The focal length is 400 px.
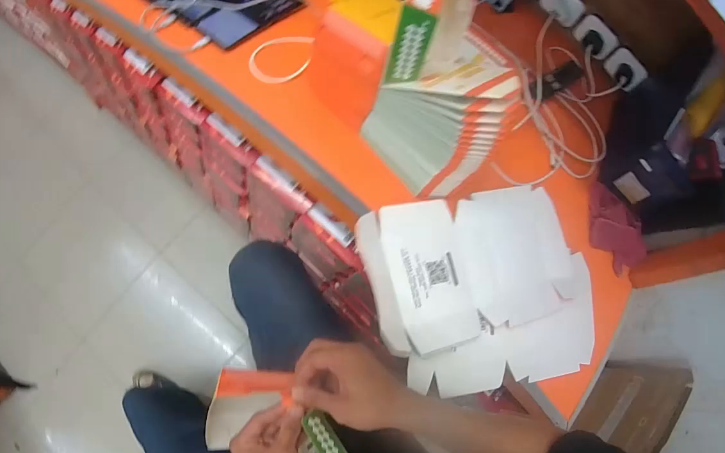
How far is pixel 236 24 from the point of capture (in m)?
0.51

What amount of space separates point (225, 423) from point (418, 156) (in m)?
0.39

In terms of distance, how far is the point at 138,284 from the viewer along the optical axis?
1138 millimetres

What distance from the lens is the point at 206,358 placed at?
1121 millimetres

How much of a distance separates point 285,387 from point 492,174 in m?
0.39

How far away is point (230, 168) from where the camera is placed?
2.220ft

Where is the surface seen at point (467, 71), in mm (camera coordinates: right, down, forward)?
(121, -173, 403)

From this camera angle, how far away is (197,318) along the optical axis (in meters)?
1.13

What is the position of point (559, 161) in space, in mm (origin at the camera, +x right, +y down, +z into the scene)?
(331, -118, 595)

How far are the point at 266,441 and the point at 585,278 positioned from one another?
0.51 m

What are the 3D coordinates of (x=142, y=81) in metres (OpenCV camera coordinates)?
(-0.399, -0.296, 0.631)

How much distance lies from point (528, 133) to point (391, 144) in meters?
0.27

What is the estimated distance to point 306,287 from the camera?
1.923ft

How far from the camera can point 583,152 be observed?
0.62 m

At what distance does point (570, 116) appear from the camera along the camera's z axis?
64.5 centimetres

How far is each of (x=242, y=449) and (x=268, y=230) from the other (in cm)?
50.6

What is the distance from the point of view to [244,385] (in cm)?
35.7
